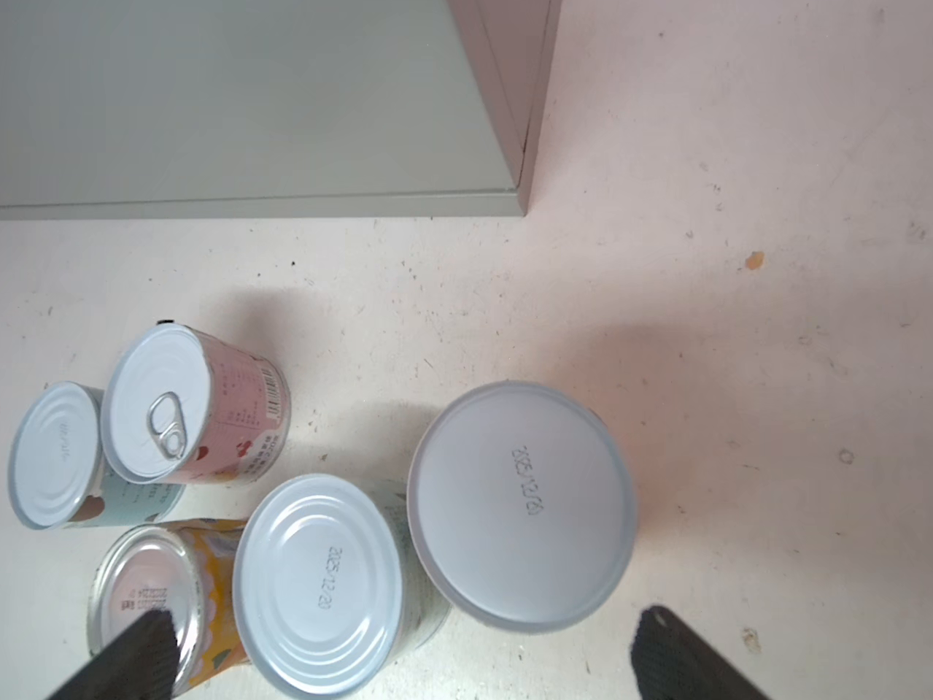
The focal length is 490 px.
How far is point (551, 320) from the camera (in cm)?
23.4
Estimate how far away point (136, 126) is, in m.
0.254
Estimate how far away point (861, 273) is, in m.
0.188
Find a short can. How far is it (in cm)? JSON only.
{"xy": [167, 568], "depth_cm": 20.2}
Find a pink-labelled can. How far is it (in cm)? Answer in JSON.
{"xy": [196, 404], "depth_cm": 23.5}
